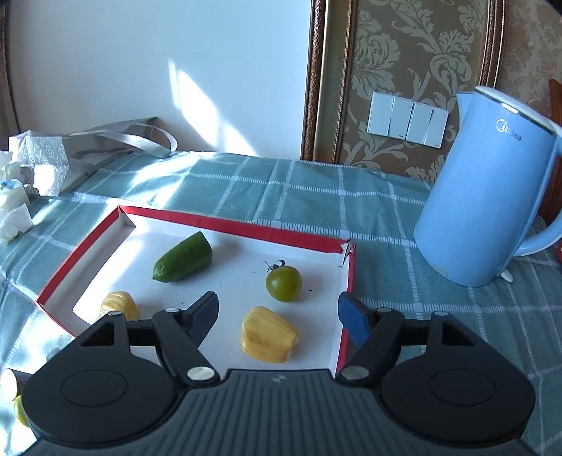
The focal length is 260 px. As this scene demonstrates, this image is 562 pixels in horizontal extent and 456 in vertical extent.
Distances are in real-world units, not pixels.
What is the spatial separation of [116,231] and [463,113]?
478mm

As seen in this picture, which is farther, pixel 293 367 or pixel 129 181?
pixel 129 181

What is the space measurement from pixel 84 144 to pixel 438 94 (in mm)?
831

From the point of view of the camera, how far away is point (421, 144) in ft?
1.593

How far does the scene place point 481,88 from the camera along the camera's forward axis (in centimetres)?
19.0

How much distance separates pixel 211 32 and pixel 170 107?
9.37 inches

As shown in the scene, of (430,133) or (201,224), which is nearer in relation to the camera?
(201,224)

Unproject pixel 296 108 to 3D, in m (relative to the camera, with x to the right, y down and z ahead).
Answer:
(0.041, -0.292, 0.564)

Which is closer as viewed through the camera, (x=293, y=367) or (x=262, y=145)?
(x=293, y=367)

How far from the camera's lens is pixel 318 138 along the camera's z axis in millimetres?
514

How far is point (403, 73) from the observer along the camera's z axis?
40.0 centimetres

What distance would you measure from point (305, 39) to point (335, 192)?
0.350m

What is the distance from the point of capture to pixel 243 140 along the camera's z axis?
0.647 meters

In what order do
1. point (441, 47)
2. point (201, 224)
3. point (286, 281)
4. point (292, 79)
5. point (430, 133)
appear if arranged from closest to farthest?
point (286, 281), point (201, 224), point (441, 47), point (430, 133), point (292, 79)

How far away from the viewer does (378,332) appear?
0.250 ft

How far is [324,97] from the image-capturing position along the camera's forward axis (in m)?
0.457

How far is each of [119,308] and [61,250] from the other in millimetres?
197

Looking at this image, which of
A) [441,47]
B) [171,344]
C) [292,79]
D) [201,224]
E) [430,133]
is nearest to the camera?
[171,344]

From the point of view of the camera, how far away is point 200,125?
2.089 ft

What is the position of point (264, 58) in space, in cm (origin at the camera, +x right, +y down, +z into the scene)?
(-3.2, -39.3, 49.2)

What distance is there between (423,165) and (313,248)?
1.327ft

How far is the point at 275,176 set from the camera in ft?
1.436

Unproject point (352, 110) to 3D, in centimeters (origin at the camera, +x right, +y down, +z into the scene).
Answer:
(14.9, -24.8, 47.2)
